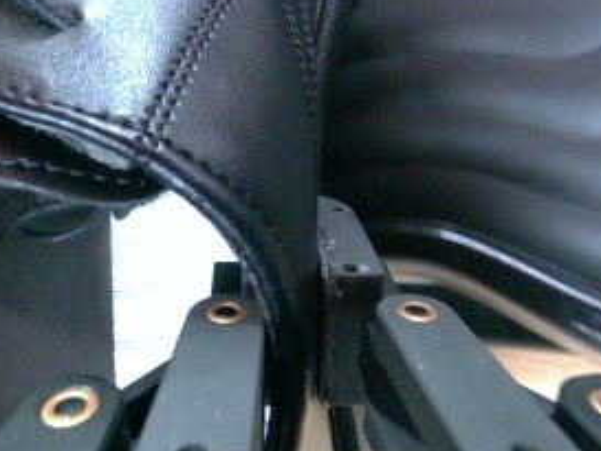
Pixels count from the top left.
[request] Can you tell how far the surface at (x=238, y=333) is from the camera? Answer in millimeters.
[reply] 72 millimeters.
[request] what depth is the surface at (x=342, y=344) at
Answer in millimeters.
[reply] 84 millimeters.
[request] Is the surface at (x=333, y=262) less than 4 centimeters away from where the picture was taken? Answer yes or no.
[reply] No.
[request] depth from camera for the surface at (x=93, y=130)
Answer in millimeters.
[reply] 61 millimeters.
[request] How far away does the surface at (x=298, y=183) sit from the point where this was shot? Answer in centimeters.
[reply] 8.3 centimeters.
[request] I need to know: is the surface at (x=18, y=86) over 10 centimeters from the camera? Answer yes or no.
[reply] No.
